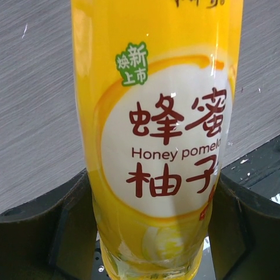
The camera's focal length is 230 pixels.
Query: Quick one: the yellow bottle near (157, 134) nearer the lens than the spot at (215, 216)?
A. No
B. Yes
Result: B. Yes
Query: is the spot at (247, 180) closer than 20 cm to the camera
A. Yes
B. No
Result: B. No
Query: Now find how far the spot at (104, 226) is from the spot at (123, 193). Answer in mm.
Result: 27 mm
